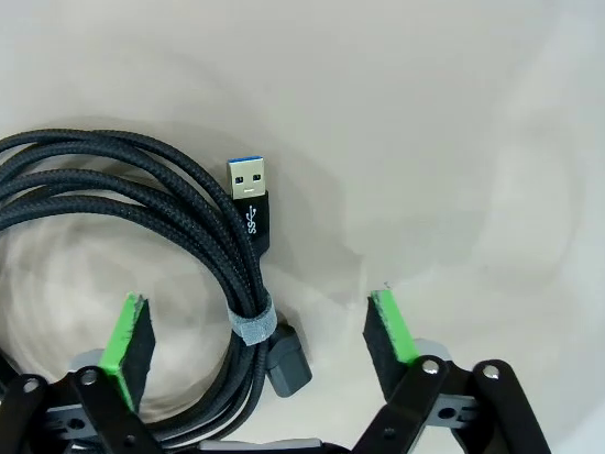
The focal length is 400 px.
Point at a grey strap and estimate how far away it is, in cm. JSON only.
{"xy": [253, 323], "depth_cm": 12.9}
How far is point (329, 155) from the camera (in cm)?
13.4
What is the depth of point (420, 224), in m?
0.146
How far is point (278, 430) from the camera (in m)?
0.183
